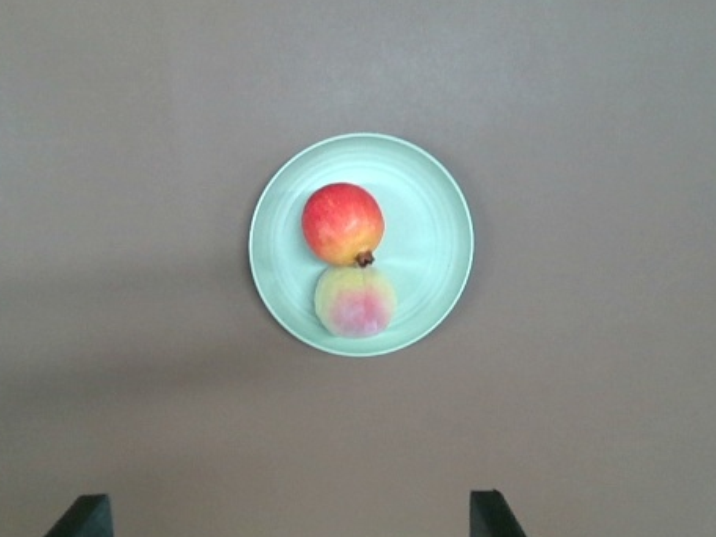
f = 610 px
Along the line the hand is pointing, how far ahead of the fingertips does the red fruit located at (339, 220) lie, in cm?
39.5 centimeters.
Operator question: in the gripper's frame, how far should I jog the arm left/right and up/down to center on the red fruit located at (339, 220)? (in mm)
Right 22 millimeters and up 70 millimeters.
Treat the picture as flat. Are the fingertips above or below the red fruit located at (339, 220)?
Below.
